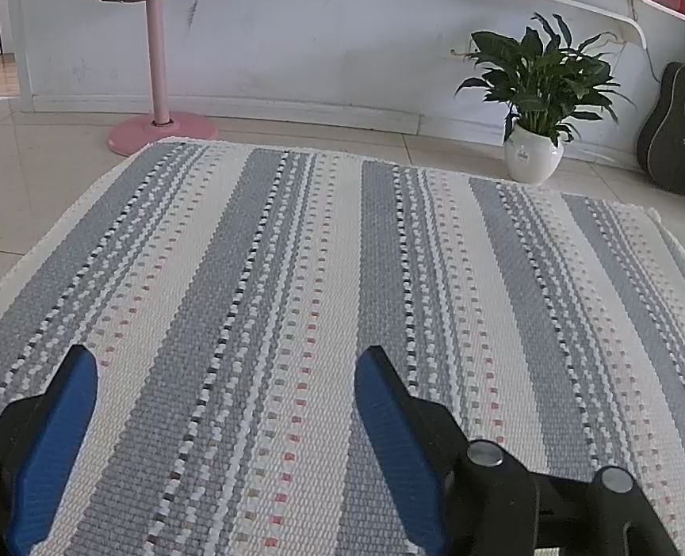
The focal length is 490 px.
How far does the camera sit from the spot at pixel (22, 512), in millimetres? Around 58 millimetres
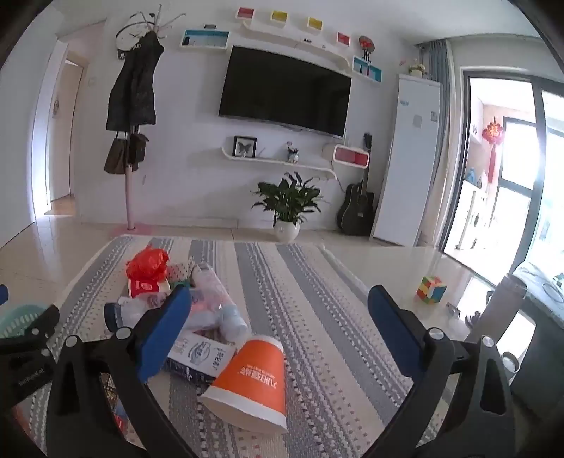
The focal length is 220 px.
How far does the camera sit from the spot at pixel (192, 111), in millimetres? Around 1365 millimetres
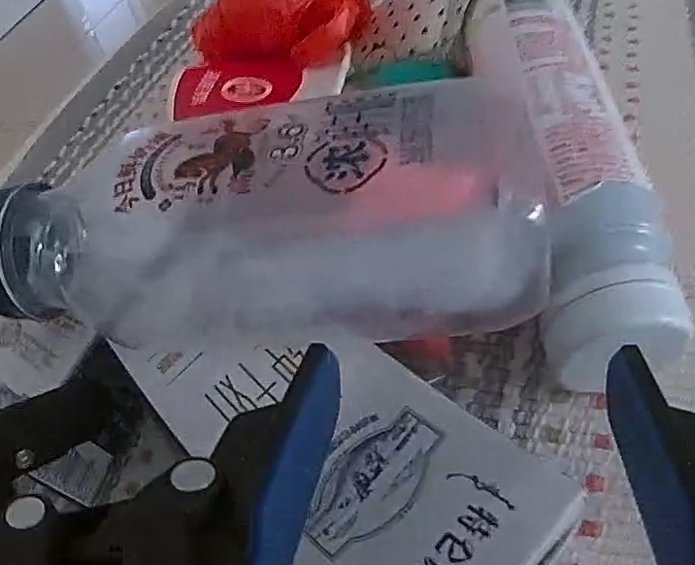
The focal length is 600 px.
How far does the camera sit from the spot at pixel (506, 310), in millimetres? Around 137 millimetres
